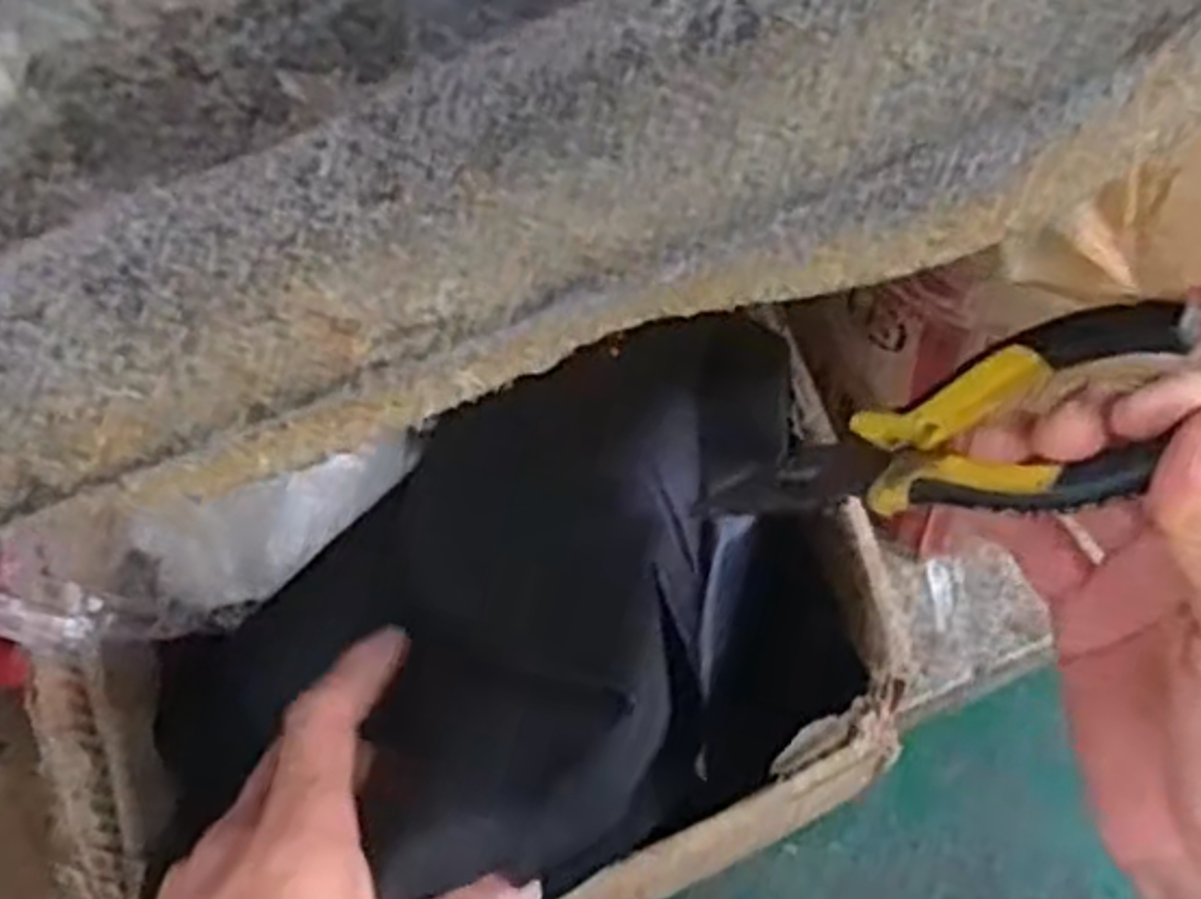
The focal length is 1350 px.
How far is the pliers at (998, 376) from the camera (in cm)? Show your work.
Opposite edges: (727, 479), (1186, 353)
True size parallel to the image plane ≈ 13.6 cm
Apparent size = √((1186 - 727)² + (479 - 353)²) = 476 px
Depth = focal length × true size / apparent size = 1350 × 13.6 / 476 = 38.6 cm
